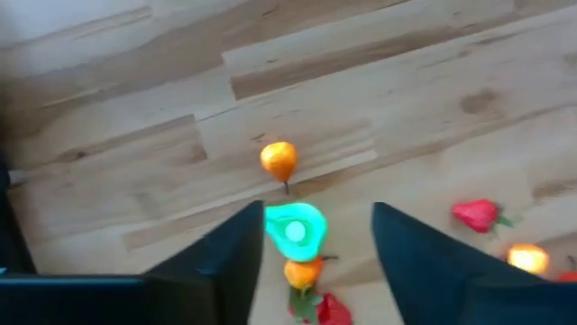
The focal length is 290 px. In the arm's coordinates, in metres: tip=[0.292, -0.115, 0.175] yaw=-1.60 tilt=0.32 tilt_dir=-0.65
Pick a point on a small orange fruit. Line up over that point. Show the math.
Small orange fruit: pixel (279, 160)
Spot straight below the gripper: (271, 172)
Gap right in the picture ≈ 0.006 m
Gap up in the picture ≈ 0.011 m
Picture right, in the arm's axes = (cos(yaw), sin(yaw)) = (cos(-1.60), sin(-1.60)) = (-0.029, -1.000)
Picture up, in the arm's axes = (-sin(yaw), cos(yaw)) = (1.000, -0.029)
Move = gap right × picture right + gap up × picture up = 0.006 × (-0.029, -1.000) + 0.011 × (1.000, -0.029) = (0.011, -0.006) m
Target = tip + move = (0.292, -0.115) + (0.011, -0.006) = (0.303, -0.121) m
Length of the move = √(0.011² + (-0.006)²) = 0.013 m
Lined up already (within 0.02 m)? 0.013 < 0.02, so yes
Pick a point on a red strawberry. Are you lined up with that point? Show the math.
Red strawberry: pixel (329, 311)
Spot straight below the gripper: (271, 172)
Gap right in the picture ≈ 0.051 m
Gap up in the picture ≈ -0.129 m
Picture right, in the arm's axes = (cos(yaw), sin(yaw)) = (cos(-1.60), sin(-1.60)) = (-0.029, -1.000)
Picture up, in the arm's axes = (-sin(yaw), cos(yaw)) = (1.000, -0.029)
Move = gap right × picture right + gap up × picture up = 0.051 × (-0.029, -1.000) + (-0.129) × (1.000, -0.029) = (-0.130, -0.047) m
Target = tip + move = (0.292, -0.115) + (-0.130, -0.047) = (0.162, -0.162) m
Length of the move = √((-0.130)² + (-0.047)²) = 0.138 m
Lined up (within 0.02 m)? 0.138 ≥ 0.02, so no
